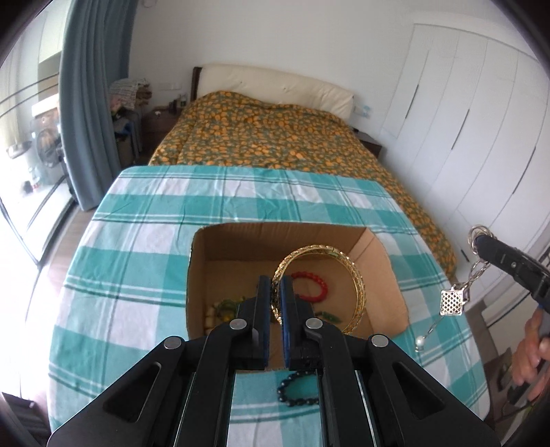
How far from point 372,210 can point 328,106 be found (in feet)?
6.32

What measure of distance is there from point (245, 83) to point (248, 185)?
1746 mm

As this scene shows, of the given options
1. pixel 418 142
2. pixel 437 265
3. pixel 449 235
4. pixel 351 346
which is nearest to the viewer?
pixel 351 346

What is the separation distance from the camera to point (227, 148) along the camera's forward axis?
1.31m

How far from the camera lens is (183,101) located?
185.2cm

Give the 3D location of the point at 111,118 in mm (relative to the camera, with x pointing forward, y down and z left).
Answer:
(1163, -880, 1298)

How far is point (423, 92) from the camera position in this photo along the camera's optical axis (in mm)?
1573

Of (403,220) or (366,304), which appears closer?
(366,304)

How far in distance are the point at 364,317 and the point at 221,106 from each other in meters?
1.87

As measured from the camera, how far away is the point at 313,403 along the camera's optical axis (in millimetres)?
213

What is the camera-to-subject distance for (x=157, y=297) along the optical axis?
0.29m

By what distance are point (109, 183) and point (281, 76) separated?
73.78 inches

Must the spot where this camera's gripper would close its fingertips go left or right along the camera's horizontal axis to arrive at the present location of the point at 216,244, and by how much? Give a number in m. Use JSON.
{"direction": "left", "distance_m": 0.088}

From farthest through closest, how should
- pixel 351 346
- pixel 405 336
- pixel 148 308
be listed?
1. pixel 405 336
2. pixel 148 308
3. pixel 351 346

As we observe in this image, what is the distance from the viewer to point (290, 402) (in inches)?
8.18

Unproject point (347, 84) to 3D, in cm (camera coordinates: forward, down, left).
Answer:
(194.0, -165.6, -85.8)

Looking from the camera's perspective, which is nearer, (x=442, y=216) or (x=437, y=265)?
(x=437, y=265)

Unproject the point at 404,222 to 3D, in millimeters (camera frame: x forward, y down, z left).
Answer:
(565, -17, -404)

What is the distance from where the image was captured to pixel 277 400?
0.21 m

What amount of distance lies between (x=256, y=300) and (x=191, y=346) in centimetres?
3.7

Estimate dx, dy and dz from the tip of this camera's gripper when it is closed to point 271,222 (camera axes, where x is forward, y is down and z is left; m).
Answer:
(0.180, -0.042, 0.002)

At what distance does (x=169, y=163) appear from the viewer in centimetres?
104.4

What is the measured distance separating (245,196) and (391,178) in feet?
4.63

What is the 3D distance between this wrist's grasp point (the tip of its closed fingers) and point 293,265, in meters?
0.26

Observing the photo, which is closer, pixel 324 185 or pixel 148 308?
pixel 148 308

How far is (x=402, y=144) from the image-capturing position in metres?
2.07

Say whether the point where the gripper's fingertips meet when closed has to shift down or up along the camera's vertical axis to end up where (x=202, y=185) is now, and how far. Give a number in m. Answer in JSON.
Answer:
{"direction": "up", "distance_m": 0.142}
